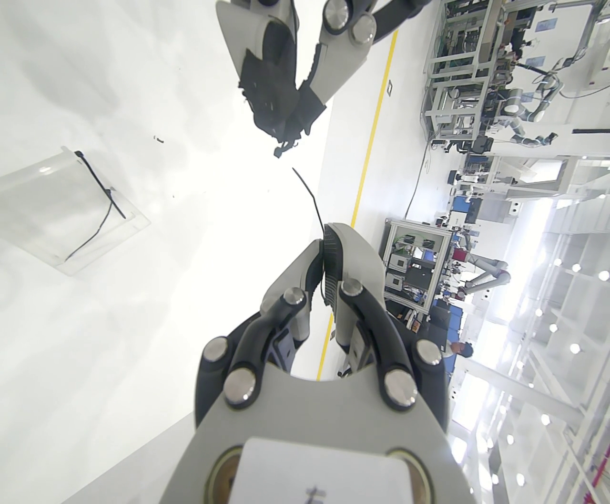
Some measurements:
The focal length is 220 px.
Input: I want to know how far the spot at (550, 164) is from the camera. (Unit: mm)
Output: 4701 mm
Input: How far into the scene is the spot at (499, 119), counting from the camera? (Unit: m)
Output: 3.325 m
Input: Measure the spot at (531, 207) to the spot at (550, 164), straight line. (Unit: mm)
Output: 965 mm
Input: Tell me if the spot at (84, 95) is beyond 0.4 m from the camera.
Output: no
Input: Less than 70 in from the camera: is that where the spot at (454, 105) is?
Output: no
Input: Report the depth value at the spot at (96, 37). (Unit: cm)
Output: 22.5 cm
